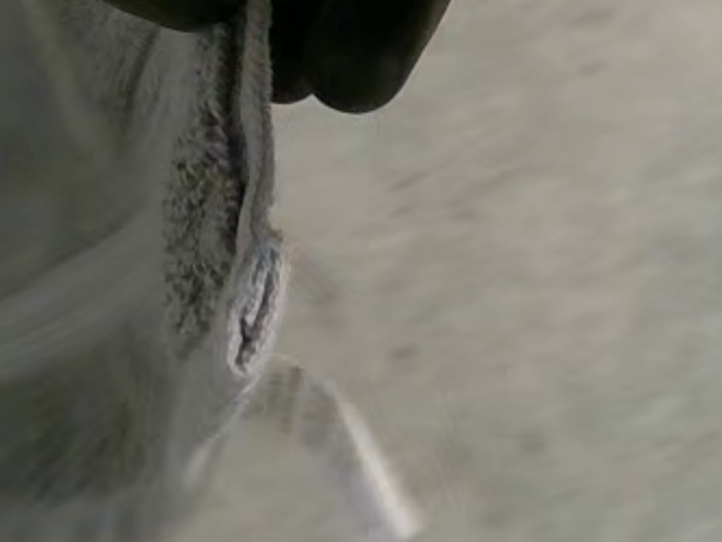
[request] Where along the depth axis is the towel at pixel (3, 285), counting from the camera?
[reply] approximately 55.3 cm
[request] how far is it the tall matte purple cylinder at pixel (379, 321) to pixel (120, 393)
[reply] not in view
